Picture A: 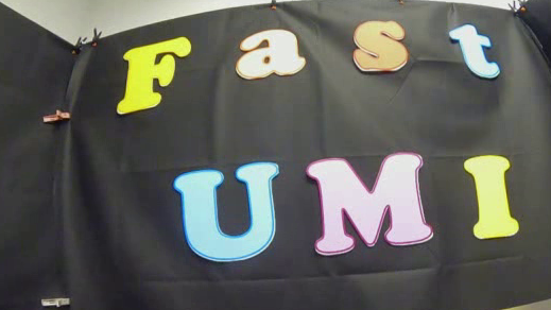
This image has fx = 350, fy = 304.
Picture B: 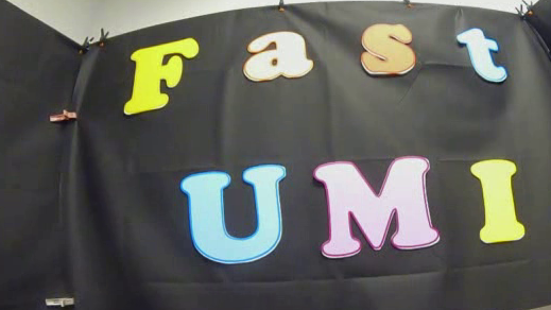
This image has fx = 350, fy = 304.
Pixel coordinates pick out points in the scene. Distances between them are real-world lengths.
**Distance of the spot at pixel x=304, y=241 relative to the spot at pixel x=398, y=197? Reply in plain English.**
As the crow flies, the spot at pixel x=398, y=197 to the spot at pixel x=304, y=241 is 322 mm.

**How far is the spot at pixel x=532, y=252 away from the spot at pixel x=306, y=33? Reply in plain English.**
The spot at pixel x=532, y=252 and the spot at pixel x=306, y=33 are 1179 mm apart.

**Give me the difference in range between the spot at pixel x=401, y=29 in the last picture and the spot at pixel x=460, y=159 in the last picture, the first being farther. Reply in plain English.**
The depth of the spot at pixel x=401, y=29 in the last picture exceeds that of the spot at pixel x=460, y=159 in the last picture by 162 mm.

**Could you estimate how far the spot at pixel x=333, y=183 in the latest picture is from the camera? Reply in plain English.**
The estimated depth of the spot at pixel x=333, y=183 in the latest picture from the camera is 1028 mm.

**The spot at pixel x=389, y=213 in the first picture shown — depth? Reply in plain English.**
The camera depth at the spot at pixel x=389, y=213 in the first picture shown is 984 mm.

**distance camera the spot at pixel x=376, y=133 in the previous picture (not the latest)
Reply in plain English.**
The photo places the spot at pixel x=376, y=133 in the previous picture (not the latest) at a depth of 1068 mm.

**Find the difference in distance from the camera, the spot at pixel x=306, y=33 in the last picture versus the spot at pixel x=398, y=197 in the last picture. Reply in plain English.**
With the spot at pixel x=398, y=197 in the last picture set to zero depth, the spot at pixel x=306, y=33 in the last picture sits at 212 mm.

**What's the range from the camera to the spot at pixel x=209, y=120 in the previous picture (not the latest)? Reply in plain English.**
The distance between the camera and the spot at pixel x=209, y=120 in the previous picture (not the latest) comes out to 1125 mm.

